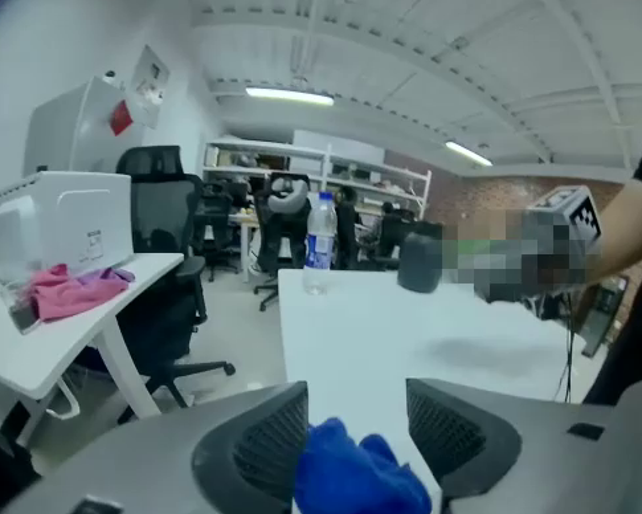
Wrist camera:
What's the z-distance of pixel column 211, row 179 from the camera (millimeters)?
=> Depth: 3209 millimeters.
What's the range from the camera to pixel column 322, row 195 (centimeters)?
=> 43.2 centimeters.
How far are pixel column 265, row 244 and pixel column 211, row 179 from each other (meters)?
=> I'd say 2.399 meters.
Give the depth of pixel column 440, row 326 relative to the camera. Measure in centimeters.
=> Somewhere near 35.8 centimeters.
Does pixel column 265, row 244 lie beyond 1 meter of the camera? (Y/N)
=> Y
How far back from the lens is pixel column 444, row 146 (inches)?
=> Around 138.5 inches.
